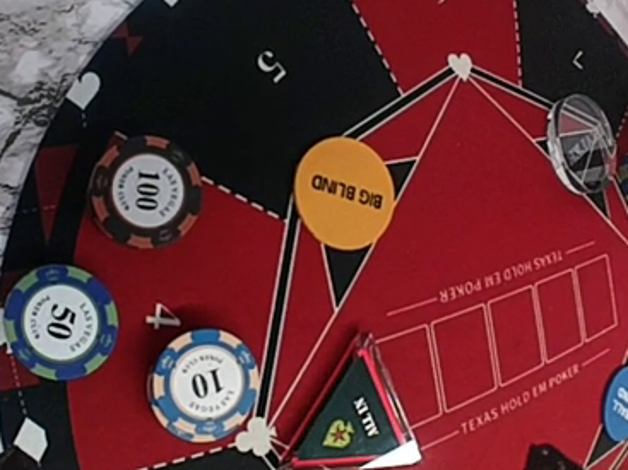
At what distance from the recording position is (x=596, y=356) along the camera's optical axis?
0.321 meters

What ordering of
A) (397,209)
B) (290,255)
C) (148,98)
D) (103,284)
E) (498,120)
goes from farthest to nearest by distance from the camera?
(498,120)
(397,209)
(290,255)
(148,98)
(103,284)

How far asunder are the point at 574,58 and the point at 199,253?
0.272 meters

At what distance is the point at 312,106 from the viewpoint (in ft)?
0.814

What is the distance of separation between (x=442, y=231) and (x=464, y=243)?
15 mm

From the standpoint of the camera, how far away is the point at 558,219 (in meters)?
0.314

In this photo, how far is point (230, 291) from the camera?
225mm

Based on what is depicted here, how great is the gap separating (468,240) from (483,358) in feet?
0.197

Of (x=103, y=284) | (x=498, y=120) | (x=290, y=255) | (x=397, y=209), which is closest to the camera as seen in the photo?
(x=103, y=284)

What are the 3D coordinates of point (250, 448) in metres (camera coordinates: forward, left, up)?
(0.223, 0.025, -0.087)

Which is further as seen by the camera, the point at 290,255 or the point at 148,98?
the point at 290,255

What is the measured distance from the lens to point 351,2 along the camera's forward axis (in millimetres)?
264

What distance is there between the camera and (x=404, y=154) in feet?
0.880

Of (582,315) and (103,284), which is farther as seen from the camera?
(582,315)

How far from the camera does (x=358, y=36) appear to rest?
26.3 cm

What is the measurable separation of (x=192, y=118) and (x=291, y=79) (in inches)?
1.95

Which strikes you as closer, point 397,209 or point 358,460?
point 358,460

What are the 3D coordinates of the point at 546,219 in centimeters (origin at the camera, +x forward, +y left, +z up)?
(30.9, -13.1, 0.7)

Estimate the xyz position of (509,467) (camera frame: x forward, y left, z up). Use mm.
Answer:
(283, -105, -125)

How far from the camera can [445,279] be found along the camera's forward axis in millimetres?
272

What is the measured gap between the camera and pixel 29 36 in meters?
0.199

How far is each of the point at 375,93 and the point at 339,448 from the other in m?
0.161

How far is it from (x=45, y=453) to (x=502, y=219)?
240mm
